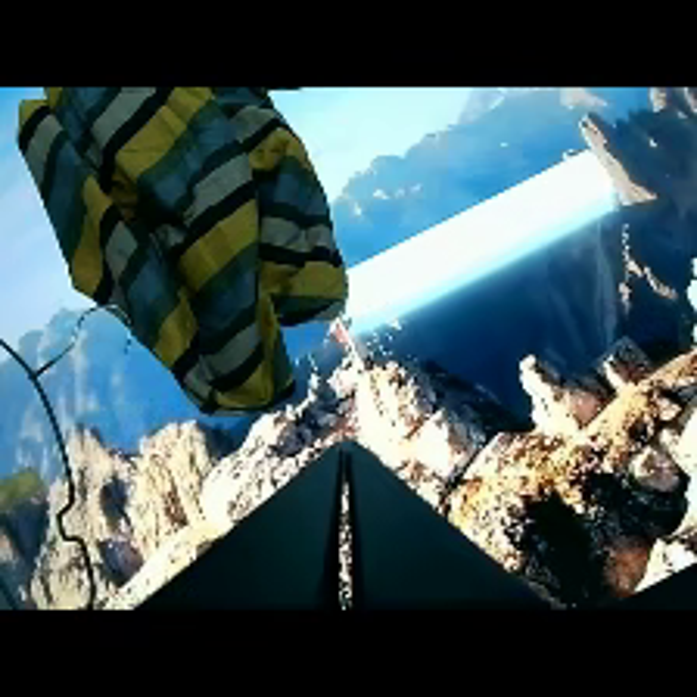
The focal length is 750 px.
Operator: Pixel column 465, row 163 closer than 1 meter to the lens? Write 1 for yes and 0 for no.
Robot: 1
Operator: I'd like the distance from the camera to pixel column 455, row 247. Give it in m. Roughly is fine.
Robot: 0.59 meters
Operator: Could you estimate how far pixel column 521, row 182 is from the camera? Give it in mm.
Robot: 597 millimeters
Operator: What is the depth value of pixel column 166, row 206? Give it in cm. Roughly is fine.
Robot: 59 centimeters
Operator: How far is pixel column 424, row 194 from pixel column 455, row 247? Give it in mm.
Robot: 53 millimeters
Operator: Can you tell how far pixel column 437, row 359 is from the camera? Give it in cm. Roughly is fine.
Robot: 57 centimeters
